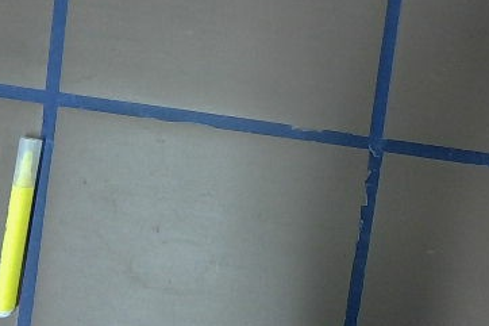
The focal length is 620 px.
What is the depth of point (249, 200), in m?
0.442
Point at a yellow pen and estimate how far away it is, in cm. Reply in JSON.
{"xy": [30, 148], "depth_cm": 43.7}
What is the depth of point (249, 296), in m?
0.449
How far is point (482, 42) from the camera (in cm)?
43.3
